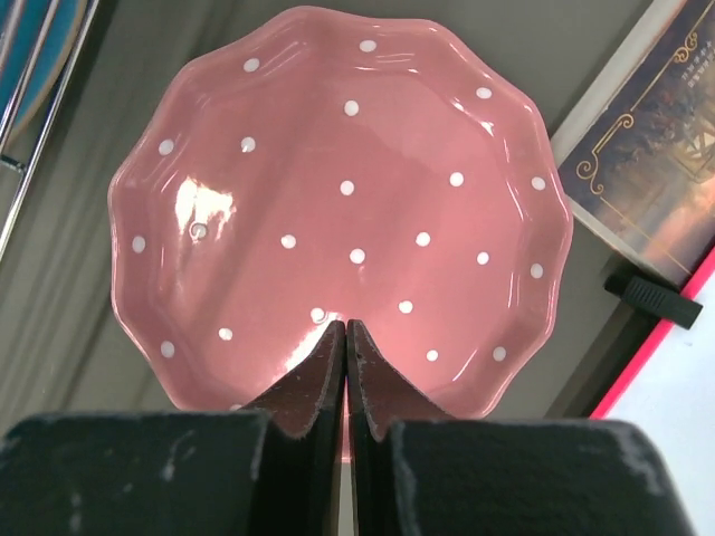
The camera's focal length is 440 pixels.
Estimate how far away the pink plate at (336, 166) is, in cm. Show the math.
Actual span ~ 19.3 cm
Edges: (109, 204), (569, 216)
Apparent span = sqrt((569 - 109)**2 + (216 - 204)**2) = 460 px
Distance from the camera = focal length * actual span / apparent span = 440 * 19.3 / 460 = 18.5 cm
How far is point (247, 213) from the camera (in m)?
0.190
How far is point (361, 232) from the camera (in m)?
0.197
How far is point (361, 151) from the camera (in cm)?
18.9
